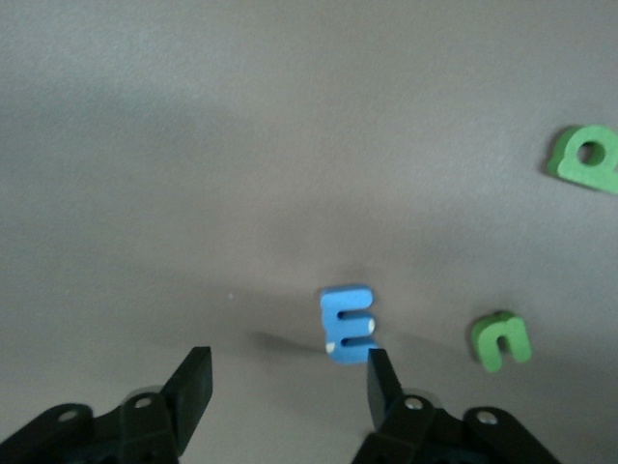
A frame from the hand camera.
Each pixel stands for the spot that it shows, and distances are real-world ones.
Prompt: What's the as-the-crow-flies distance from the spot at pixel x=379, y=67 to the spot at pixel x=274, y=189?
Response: approx. 69 mm

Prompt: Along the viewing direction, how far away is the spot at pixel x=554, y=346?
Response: approx. 183 mm

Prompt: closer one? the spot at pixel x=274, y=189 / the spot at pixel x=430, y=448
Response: the spot at pixel x=430, y=448

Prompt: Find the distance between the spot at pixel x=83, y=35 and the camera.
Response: approx. 156 mm

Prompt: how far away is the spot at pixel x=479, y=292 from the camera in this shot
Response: approx. 178 mm

